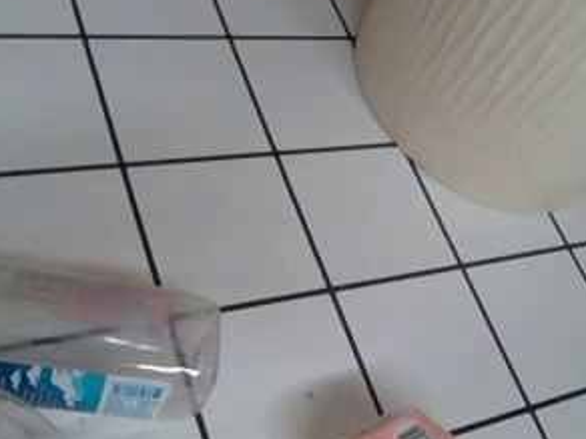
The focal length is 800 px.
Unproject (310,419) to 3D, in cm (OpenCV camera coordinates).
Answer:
(0.9, 10.6, 41.9)

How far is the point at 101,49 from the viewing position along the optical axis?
1.670 ft

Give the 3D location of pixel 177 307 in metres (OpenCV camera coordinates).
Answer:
(-0.055, 0.043, 0.387)

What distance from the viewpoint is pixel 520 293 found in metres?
0.52

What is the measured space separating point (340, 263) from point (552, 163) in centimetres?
15.4

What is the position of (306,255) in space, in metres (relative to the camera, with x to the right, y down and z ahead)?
(0.008, 0.022, 0.476)

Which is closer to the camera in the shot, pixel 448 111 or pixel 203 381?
pixel 203 381

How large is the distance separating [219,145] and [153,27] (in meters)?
0.10

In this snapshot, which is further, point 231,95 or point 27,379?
point 231,95

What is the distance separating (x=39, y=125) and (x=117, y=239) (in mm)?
84

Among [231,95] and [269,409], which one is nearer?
[269,409]

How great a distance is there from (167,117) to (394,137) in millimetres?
159

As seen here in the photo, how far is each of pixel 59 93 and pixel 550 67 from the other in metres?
0.29

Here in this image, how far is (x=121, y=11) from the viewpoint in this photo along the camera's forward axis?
534 millimetres

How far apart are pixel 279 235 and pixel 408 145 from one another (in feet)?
0.42

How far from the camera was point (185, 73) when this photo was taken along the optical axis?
524mm

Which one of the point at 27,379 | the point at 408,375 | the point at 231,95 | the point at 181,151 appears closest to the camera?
the point at 27,379

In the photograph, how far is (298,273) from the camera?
1.532ft

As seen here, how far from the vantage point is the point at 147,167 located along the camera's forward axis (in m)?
0.47

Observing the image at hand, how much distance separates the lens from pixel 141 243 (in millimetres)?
442

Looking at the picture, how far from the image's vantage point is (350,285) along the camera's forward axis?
0.47m

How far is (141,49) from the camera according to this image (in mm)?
521

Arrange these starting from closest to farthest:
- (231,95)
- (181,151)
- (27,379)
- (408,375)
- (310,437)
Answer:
(27,379) < (310,437) < (408,375) < (181,151) < (231,95)
